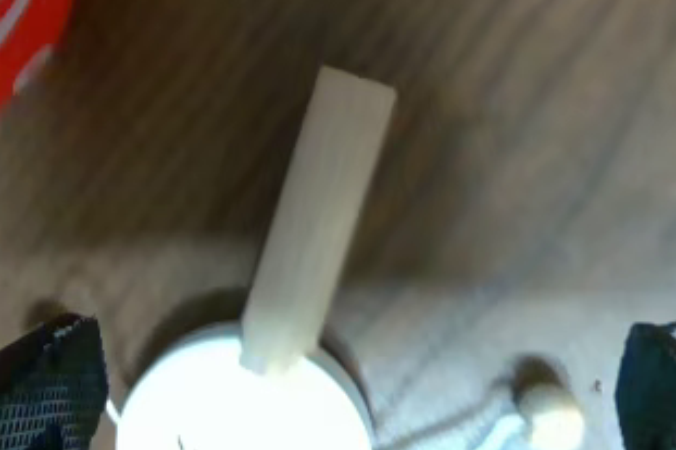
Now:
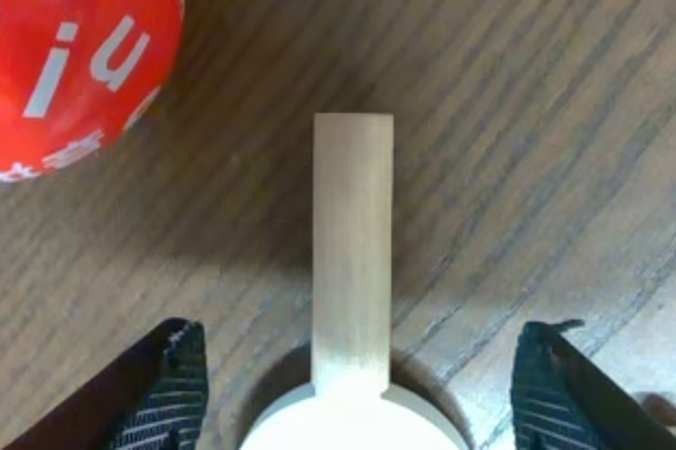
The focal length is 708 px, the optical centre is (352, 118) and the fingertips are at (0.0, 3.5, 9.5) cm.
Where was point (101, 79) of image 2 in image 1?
out of view
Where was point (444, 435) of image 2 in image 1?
[348, 390]
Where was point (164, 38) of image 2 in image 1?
out of view
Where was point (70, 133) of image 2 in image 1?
out of view
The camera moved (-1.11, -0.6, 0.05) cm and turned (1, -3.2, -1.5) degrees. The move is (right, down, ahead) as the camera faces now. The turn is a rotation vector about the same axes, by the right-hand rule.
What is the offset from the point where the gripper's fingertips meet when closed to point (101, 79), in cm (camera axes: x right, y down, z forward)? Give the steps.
Match in image 1: out of view, so can't triangulate
Depth: about 10.7 cm
Right of the camera = (x - centre x) * depth / focal length = (101 - 352) * 10.7 / 708 = -3.8 cm
Down from the camera = (y - centre y) * depth / focal length = (79 - 118) * 10.7 / 708 = -0.6 cm
Offset = (right, down, depth) - fingertips = (-3.8, -0.6, 10.7) - (0.0, 3.5, 9.5) = (-3.8, -4.1, 1.2) cm
Between the fingers? no
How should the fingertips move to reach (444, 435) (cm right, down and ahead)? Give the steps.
Match in image 1: (348, 390)
Lens distortion: small
Without the rotation = (348, 390) rotated by (-1, 3.2, 1.5) degrees = (380, 405)
Disparity in x = 380 - 444 = -64 px
Pixels from centre = 380 - 352 = 28 px
Depth = (focal length * move right - pixels from centre * move ahead) / disparity = (708 * (-1.11) - 28 * 0.05) / (-64) = (-785.88 - 1.4) / (-64) = -787.28 / (-64) = 12.3 cm
Right of the camera = (x - centre x) * depth / focal length = (444 - 352) * 12.3 / 708 = 1.6 cm
Down from the camera = (y - centre y) * depth / focal length = (435 - 118) * 12.3 / 708 = 5.5 cm
Offset = (right, down, depth) - fingertips = (1.6, 5.5, 12.3) - (0.0, 3.5, 9.5) = (1.6, 2.0, 2.8) cm
Between the fingers? no
